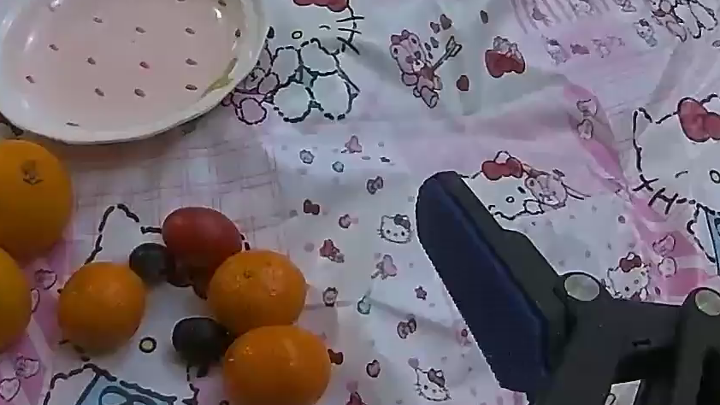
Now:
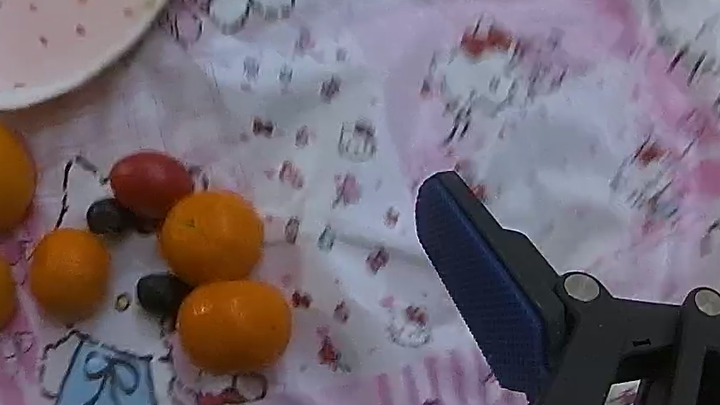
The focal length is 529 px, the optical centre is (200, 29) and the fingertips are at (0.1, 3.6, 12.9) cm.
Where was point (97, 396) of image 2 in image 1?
out of view
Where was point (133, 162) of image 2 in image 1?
[189, 214]
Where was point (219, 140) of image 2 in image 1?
[269, 212]
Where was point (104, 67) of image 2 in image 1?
[167, 128]
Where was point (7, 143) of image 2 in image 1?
[58, 171]
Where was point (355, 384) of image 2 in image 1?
out of view
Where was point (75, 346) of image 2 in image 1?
[90, 379]
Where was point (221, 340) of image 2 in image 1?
[268, 373]
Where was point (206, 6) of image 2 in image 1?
[270, 97]
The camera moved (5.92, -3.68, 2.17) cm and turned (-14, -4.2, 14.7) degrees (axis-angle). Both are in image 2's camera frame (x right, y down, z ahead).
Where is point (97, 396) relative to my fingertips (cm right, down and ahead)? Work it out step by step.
In image 1: out of view, so can't triangulate
Estimated depth ≈ 18.7 cm
Right of the camera ≈ -4.5 cm
Down from the camera ≈ 16.1 cm
From the fingertips = (right, down, depth) - fingertips = (-4.5, 16.1, 18.7) - (0.1, 3.6, 12.9) = (-4.6, 12.5, 5.8) cm
Would the fingertips close on that exact spot? no
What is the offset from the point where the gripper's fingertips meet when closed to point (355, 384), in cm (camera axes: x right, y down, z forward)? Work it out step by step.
In image 1: out of view, so can't triangulate
Estimated depth ≈ 15.8 cm
Right of the camera ≈ 5.8 cm
Down from the camera ≈ 13.2 cm
From the fingertips = (right, down, depth) - fingertips = (5.8, 13.2, 15.8) - (0.1, 3.6, 12.9) = (5.7, 9.6, 2.9) cm
Would the fingertips close on that exact spot? no
